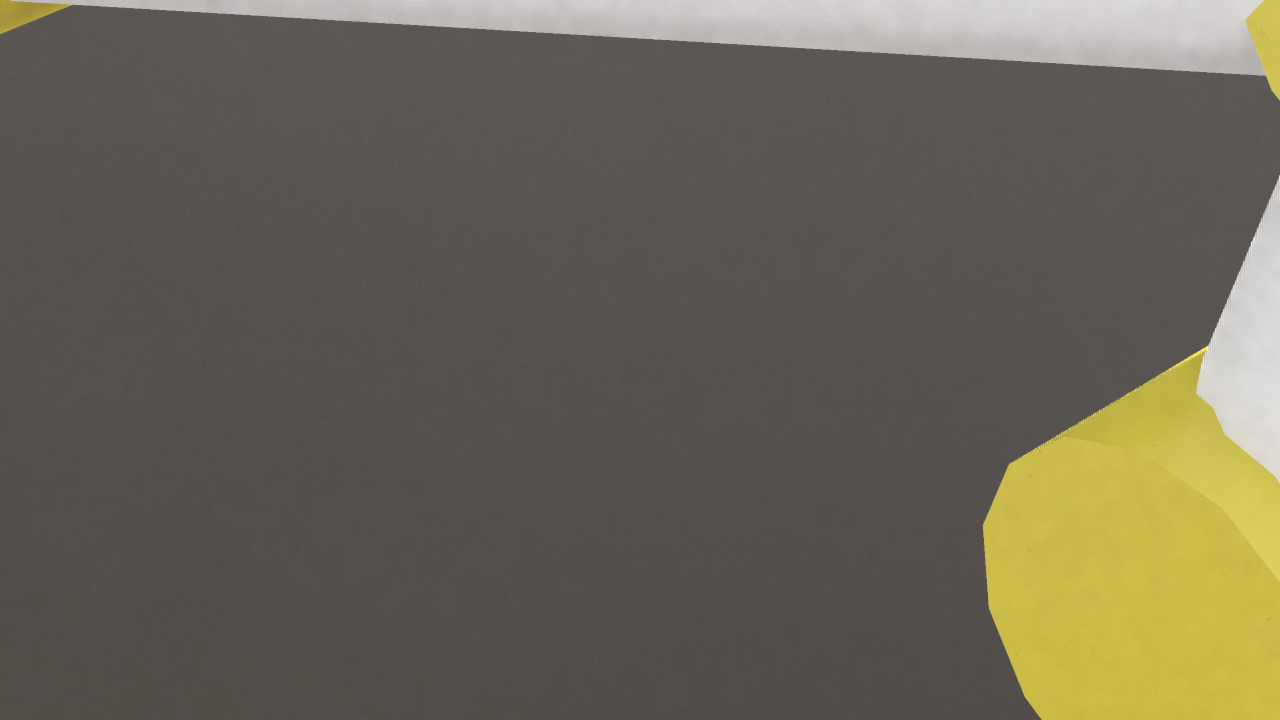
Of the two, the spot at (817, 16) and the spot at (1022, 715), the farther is the spot at (1022, 715).
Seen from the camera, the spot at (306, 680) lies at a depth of 39.5 inches.
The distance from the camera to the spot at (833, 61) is 32.0 inches.
